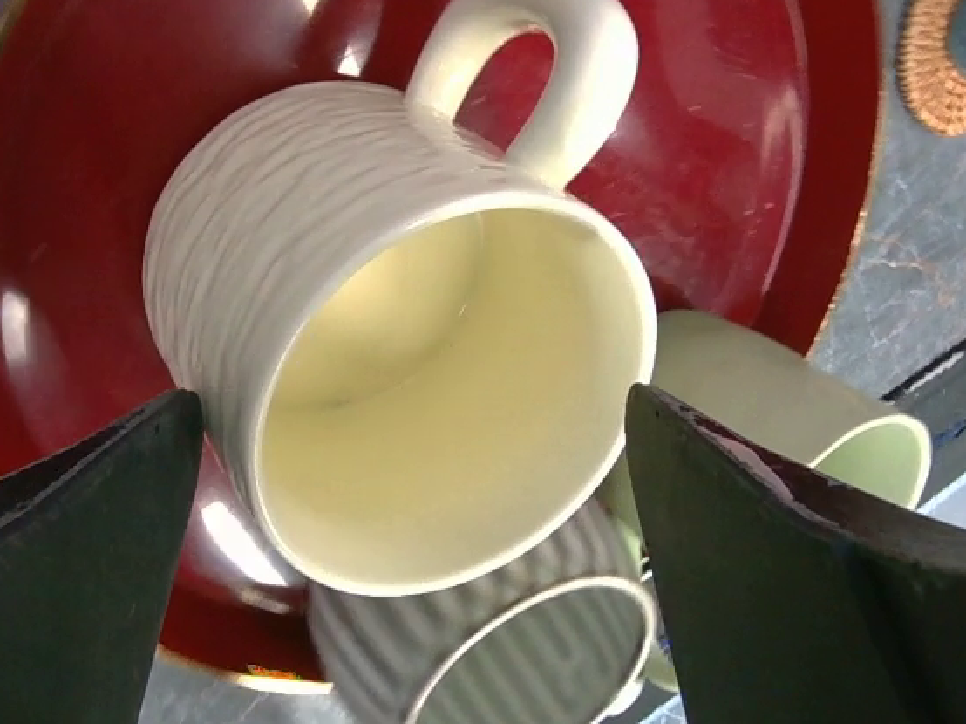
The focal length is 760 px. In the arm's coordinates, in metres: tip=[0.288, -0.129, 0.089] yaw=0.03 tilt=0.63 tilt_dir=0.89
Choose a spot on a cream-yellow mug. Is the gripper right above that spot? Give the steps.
Cream-yellow mug: pixel (281, 218)
Going straight down, the gripper lands at: (331, 313)
Offset right in the picture ≈ -0.020 m
Offset up in the picture ≈ 0.038 m
Picture right, in the arm's axes = (cos(yaw), sin(yaw)) = (cos(0.03), sin(0.03)) = (1.000, 0.030)
Picture up, in the arm's axes = (-sin(yaw), cos(yaw)) = (-0.030, 1.000)
Move = offset right · picture right + offset up · picture up = -0.020 · (1.000, 0.030) + 0.038 · (-0.030, 1.000) = (-0.021, 0.037) m
New position = tip + move = (0.288, -0.129) + (-0.021, 0.037) = (0.267, -0.092) m
Distance to move = √((-0.021)² + 0.037²) = 0.043 m
Lined up (within 0.02 m)? 0.043 ≥ 0.02, so no
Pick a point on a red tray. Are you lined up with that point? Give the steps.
Red tray: pixel (107, 44)
Going straight down, the gripper lands at: (331, 313)
Offset right in the picture ≈ -0.040 m
Offset up in the picture ≈ 0.063 m
Picture right, in the arm's axes = (cos(yaw), sin(yaw)) = (cos(0.03), sin(0.03)) = (1.000, 0.030)
Picture up, in the arm's axes = (-sin(yaw), cos(yaw)) = (-0.030, 1.000)
Move = offset right · picture right + offset up · picture up = -0.040 · (1.000, 0.030) + 0.063 · (-0.030, 1.000) = (-0.042, 0.062) m
New position = tip + move = (0.288, -0.129) + (-0.042, 0.062) = (0.246, -0.067) m
Distance to move = √((-0.042)² + 0.062²) = 0.075 m
Lined up (within 0.02 m)? 0.075 ≥ 0.02, so no
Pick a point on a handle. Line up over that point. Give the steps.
Handle: pixel (597, 61)
Going straight down, the gripper lands at: (331, 313)
Offset right in the picture ≈ 0.041 m
Offset up in the picture ≈ 0.062 m
Picture right, in the arm's axes = (cos(yaw), sin(yaw)) = (cos(0.03), sin(0.03)) = (1.000, 0.030)
Picture up, in the arm's axes = (-sin(yaw), cos(yaw)) = (-0.030, 1.000)
Move = offset right · picture right + offset up · picture up = 0.041 · (1.000, 0.030) + 0.062 · (-0.030, 1.000) = (0.039, 0.063) m
New position = tip + move = (0.288, -0.129) + (0.039, 0.063) = (0.327, -0.066) m
Distance to move = √(0.039² + 0.063²) = 0.074 m
Already lined up (within 0.02 m)? 0.074 ≥ 0.02, so no
